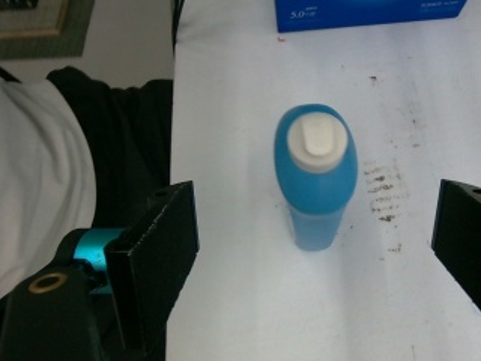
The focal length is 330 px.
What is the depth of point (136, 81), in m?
1.255
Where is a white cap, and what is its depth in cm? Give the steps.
Location: (317, 134)
Endpoints: (287, 142), (346, 142)
Span in the image = 346 - 287 = 59 px
Physical span ≈ 3.2 cm
Depth = focal length × physical span / span in the image = 330 × 3.2 / 59 = 17.9 cm
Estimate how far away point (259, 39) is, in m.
0.445
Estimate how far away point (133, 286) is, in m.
0.068
